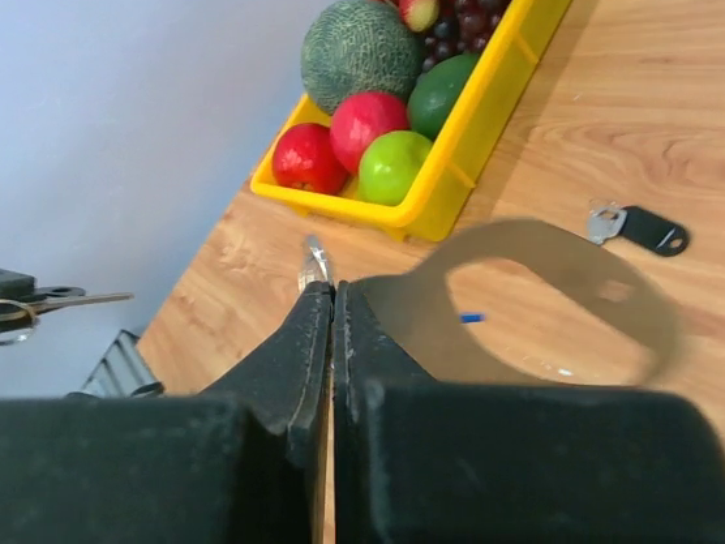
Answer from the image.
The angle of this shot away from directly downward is 51 degrees.
